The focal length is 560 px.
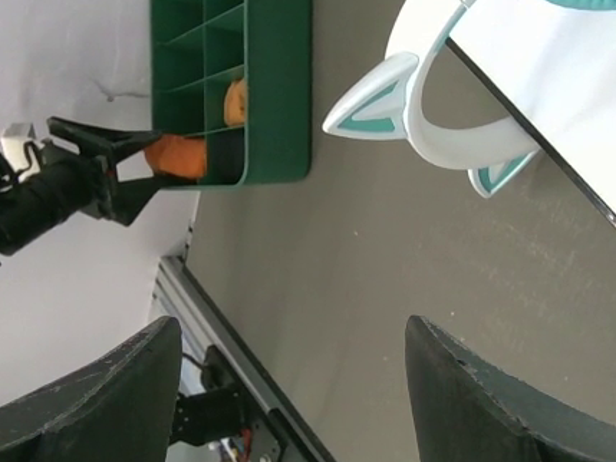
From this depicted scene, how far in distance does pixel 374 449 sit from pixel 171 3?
0.573 metres

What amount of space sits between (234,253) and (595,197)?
494 mm

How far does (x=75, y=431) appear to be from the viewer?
7.7 centimetres

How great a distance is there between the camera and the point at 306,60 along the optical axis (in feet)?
1.869

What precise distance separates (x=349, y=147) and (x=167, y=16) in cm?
33.0

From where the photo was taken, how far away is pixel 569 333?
0.372m

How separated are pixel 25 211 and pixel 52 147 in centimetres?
8.8

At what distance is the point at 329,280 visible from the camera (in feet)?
1.887

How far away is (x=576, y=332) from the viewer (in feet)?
1.207

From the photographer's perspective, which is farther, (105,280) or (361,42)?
(105,280)

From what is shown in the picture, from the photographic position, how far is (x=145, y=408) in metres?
0.111

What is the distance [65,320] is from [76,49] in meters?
0.427

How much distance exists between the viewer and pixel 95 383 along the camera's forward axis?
0.311ft

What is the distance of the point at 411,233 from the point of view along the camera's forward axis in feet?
1.585

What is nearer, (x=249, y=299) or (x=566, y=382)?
(x=566, y=382)

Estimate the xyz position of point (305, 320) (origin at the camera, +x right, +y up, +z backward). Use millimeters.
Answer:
(-3, -98, -613)

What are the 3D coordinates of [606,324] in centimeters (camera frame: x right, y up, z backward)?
(18.9, -6.0, -35.2)

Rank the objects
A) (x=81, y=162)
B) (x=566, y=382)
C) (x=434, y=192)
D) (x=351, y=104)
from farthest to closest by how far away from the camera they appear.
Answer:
(x=81, y=162)
(x=434, y=192)
(x=566, y=382)
(x=351, y=104)

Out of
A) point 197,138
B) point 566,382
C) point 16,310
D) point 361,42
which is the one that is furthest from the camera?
point 16,310

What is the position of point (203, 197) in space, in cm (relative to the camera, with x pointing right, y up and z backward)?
(-14.8, 4.7, -79.9)

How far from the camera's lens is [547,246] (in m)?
0.383

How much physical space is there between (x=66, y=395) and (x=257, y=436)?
0.637 meters

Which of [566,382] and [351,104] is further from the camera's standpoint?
[566,382]
